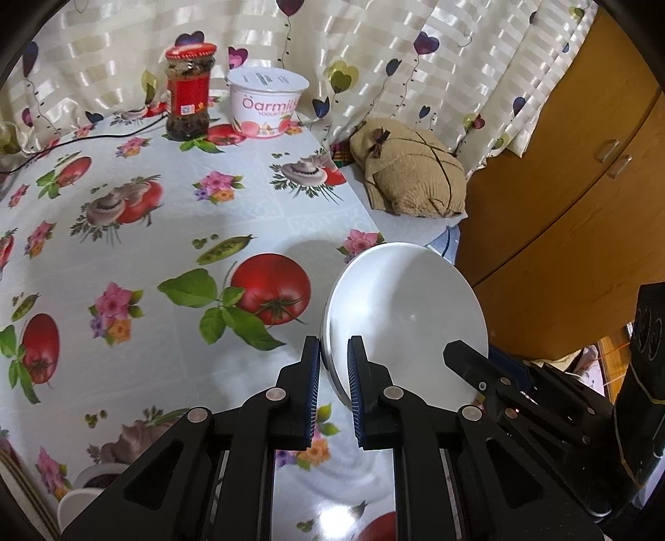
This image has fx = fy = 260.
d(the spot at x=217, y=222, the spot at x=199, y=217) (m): 0.02
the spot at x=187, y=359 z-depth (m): 0.16
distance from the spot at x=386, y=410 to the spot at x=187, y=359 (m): 0.15
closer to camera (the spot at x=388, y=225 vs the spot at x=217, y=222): spot at x=217, y=222
